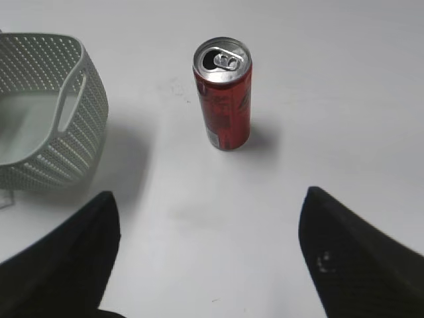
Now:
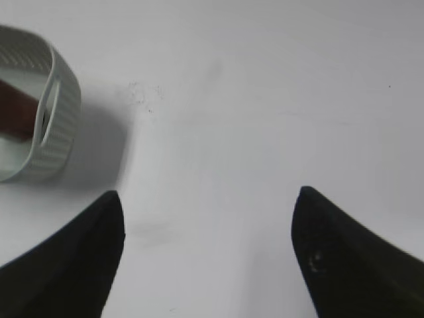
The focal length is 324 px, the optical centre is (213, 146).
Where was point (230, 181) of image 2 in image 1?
[272, 162]
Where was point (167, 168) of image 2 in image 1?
[206, 151]
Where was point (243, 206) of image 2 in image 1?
[288, 187]
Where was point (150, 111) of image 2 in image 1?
[188, 100]
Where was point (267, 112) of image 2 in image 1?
[309, 94]
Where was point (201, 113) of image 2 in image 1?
hidden
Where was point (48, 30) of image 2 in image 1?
[96, 37]
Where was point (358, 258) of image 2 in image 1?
on the gripper
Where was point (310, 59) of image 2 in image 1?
[349, 44]
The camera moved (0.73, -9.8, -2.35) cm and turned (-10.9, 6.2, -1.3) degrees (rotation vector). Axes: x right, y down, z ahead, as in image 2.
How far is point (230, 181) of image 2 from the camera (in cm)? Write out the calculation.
In image 1: (272, 162)
Lens distortion: small
Corrected for the turn = (272, 162) rotated by (10.9, -6.2, 1.3) degrees = (237, 101)
Disparity in y = 101 - 181 = -80 px
Pixels from centre = 101 - 146 = -45 px
Depth = (focal length · move down - pixels from centre · move ahead) / disparity = (324 · (-9.8) - (-45) · (-2.35)) / (-80) = (-3175.2 - 105.75) / (-80) = -3280.95 / (-80) = 41.0 cm
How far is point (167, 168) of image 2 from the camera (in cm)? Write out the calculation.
In image 1: (206, 151)
Lens distortion: small
Corrected for the turn = (206, 151) rotated by (10.9, -6.2, 1.3) degrees = (171, 88)
Disparity in y = 88 - 168 = -80 px
Pixels from centre = 88 - 146 = -58 px
Depth = (focal length · move down - pixels from centre · move ahead) / disparity = (324 · (-9.8) - (-58) · (-2.35)) / (-80) = (-3175.2 - 136.3) / (-80) = -3311.5 / (-80) = 41.4 cm
